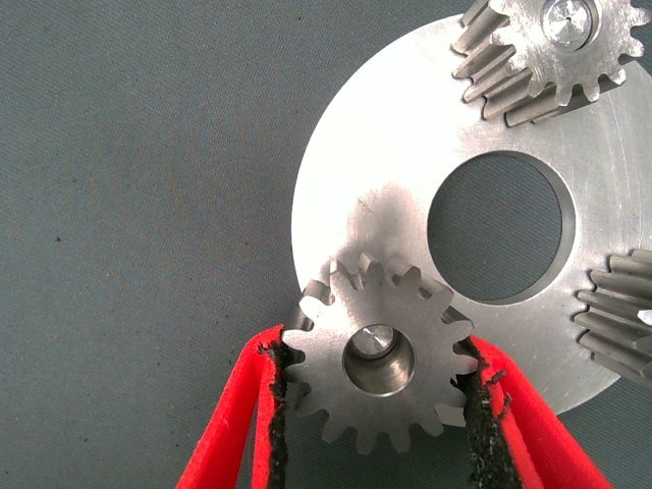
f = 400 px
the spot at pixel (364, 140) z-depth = 126 millimetres
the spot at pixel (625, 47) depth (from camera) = 102 millimetres
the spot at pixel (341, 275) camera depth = 82 millimetres
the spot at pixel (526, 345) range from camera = 137 millimetres
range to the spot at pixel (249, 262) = 135 millimetres
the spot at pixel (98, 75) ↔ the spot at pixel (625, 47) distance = 152 millimetres
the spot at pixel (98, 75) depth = 125 millimetres
